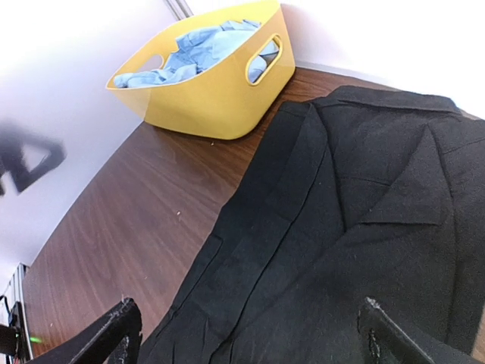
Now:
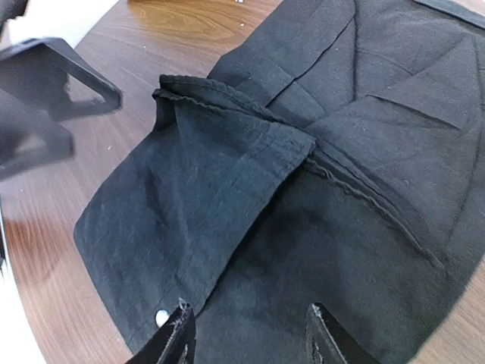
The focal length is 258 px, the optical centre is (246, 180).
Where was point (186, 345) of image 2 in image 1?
on the gripper
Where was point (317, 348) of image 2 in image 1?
on the gripper
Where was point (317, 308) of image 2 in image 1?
on the gripper
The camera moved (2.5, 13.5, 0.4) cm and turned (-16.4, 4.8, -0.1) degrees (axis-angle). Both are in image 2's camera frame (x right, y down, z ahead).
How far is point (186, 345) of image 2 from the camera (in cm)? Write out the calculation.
Match in image 1: it moves with the camera, so can't triangulate
Estimated depth ≈ 8.0 cm
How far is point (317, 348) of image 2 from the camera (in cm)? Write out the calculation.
Match in image 1: it moves with the camera, so can't triangulate
Estimated depth ≈ 7.8 cm
